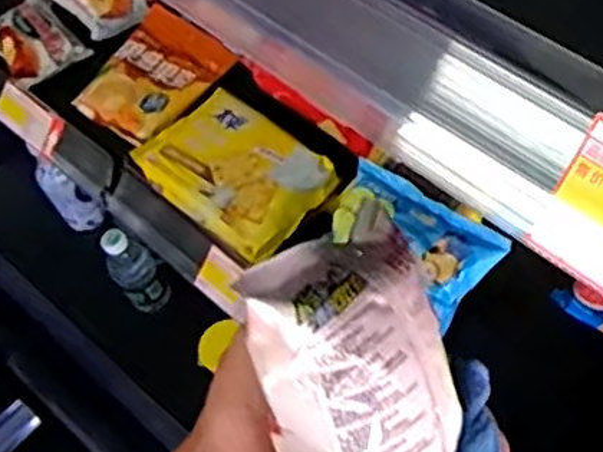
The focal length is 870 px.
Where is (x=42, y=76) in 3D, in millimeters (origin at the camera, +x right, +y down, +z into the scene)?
(-226, -134, 802)

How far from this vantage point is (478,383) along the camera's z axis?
406mm

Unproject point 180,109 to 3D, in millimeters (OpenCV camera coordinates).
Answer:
(-98, -98, 742)

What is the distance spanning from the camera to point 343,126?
2.232 ft

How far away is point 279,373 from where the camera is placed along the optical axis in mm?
351

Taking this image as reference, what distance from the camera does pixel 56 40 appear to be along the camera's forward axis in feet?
2.632

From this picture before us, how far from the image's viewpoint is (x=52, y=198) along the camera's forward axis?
1.361 meters

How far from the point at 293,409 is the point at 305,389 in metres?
0.014

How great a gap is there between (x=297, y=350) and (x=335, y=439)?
1.64 inches

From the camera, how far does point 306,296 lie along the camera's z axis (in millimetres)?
345

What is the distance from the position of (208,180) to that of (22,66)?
238 millimetres

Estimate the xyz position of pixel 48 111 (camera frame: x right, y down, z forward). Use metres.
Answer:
(-0.220, -0.103, 0.802)

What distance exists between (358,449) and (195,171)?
1.188 feet

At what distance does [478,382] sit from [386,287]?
0.075 m

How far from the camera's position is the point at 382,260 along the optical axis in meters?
0.387

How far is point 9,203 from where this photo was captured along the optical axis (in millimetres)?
1524

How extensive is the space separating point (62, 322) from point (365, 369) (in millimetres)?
1395

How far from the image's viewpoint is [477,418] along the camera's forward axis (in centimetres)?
39.3
